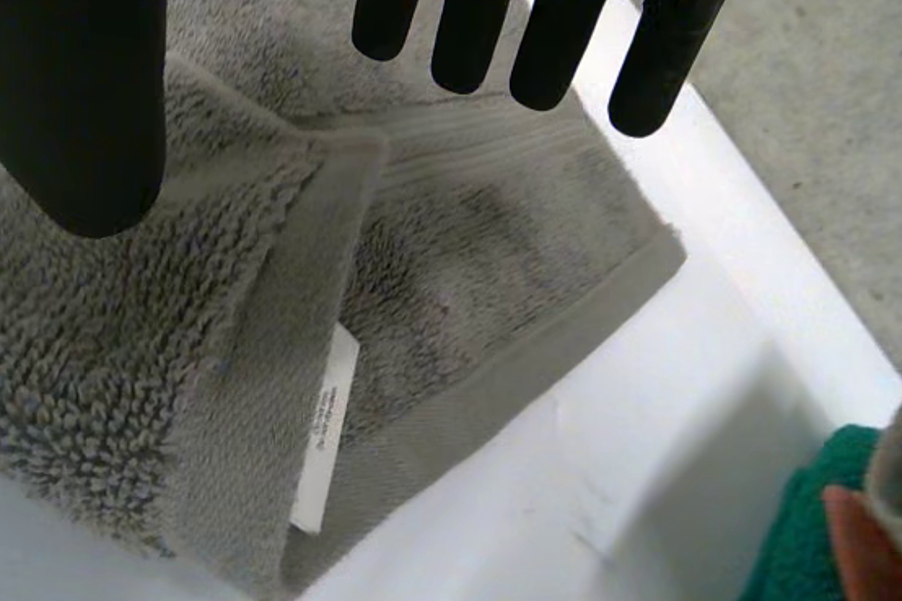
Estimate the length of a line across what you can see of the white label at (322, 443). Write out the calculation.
True size ≈ 4.5 cm
Endpoints: (302, 532), (349, 332)
Size in pixels = √((349 − 302)² + (532 − 332)²) = 205 px
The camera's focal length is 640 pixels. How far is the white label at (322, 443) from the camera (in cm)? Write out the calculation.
Depth = focal length × true size / size in pixels = 640 × 4.5 / 205 = 14.0 cm
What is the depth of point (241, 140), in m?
0.161
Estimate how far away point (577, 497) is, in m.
0.190
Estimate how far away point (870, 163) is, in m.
0.441
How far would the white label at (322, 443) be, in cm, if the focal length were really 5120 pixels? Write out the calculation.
Depth = focal length × true size / size in pixels = 5120 × 4.5 / 205 = 112.4 cm
